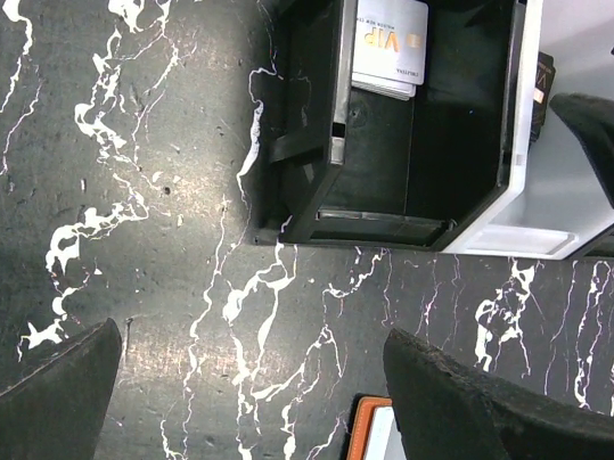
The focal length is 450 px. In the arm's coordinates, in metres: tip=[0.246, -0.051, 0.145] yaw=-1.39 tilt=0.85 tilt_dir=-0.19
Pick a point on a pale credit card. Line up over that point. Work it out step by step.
Pale credit card: pixel (391, 37)
Where the gripper would land: (170, 288)
Gap right in the picture ≈ 0.143 m
Gap up in the picture ≈ 0.162 m
Picture right, in the arm's axes = (cos(yaw), sin(yaw)) = (cos(-1.39), sin(-1.39)) = (0.180, -0.984)
Picture up, in the arm's axes = (-sin(yaw), cos(yaw)) = (0.984, 0.180)
Move = gap right × picture right + gap up × picture up = 0.143 × (0.180, -0.984) + 0.162 × (0.984, 0.180) = (0.185, -0.112) m
Goal = tip + move = (0.246, -0.051) + (0.185, -0.112) = (0.431, -0.163) m
Length of the move = √(0.185² + (-0.112)²) = 0.216 m
Lined up already (within 0.02 m)? 0.216 ≥ 0.02, so no
